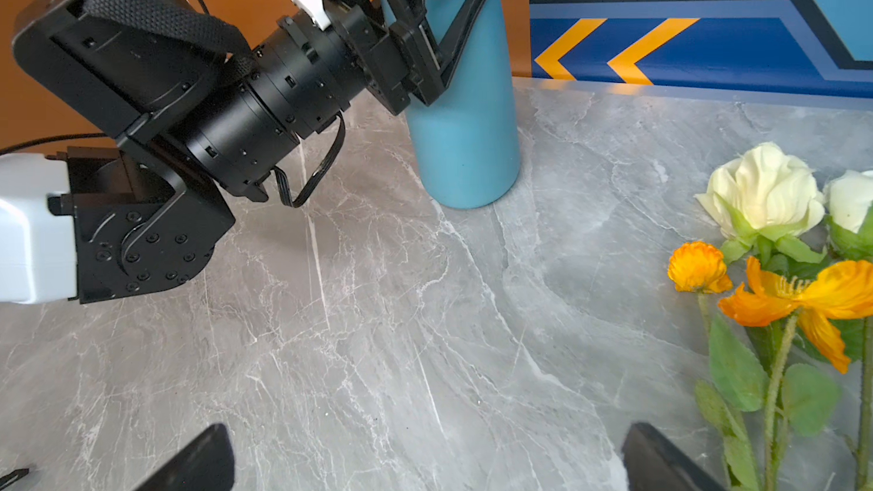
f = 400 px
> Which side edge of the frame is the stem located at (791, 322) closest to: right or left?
Right
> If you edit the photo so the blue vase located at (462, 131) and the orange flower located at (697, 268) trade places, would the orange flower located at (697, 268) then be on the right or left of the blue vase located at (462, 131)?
Left
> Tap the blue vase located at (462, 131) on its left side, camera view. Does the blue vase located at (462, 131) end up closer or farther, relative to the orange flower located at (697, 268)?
Closer
